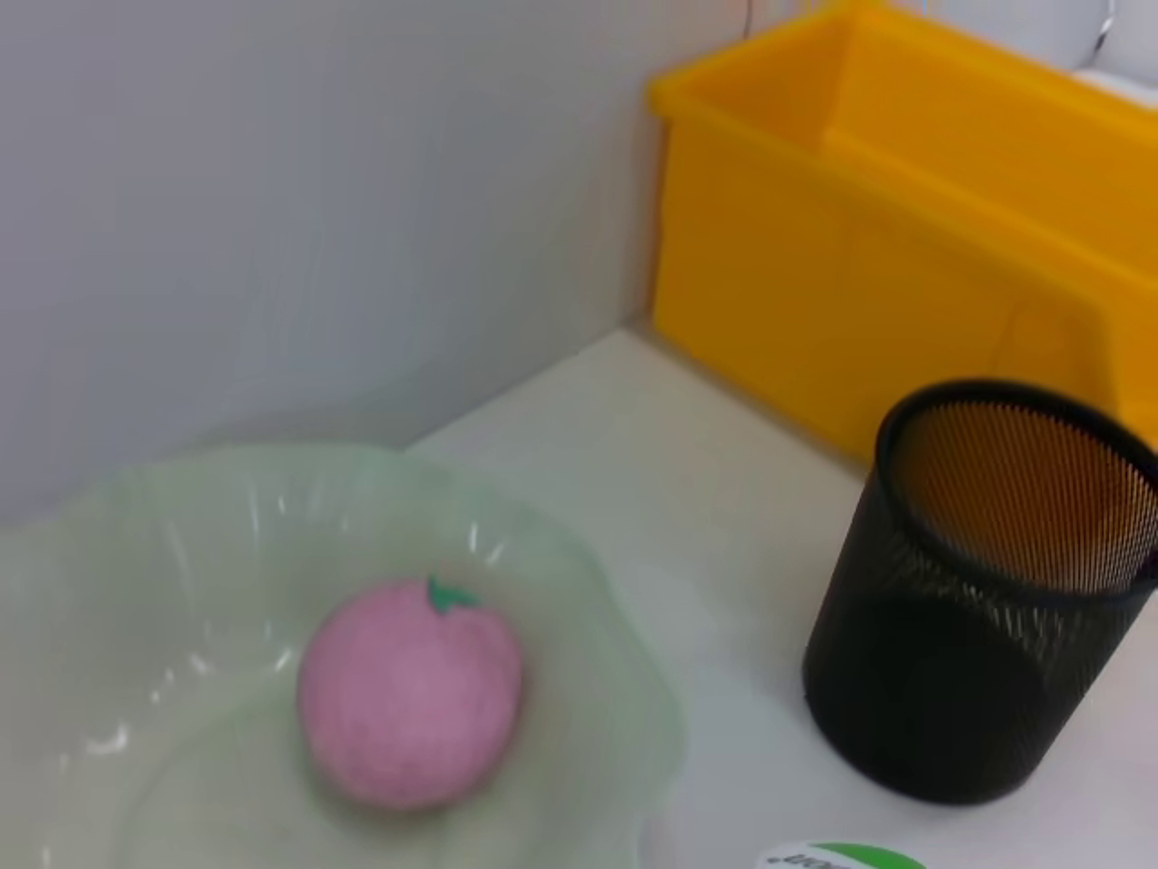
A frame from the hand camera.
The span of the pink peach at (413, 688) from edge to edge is 6.3 cm.
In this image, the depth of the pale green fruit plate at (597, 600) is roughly 32.9 cm.
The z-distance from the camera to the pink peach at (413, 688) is 29.7 cm.
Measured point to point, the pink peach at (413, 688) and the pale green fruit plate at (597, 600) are 6.3 cm apart.
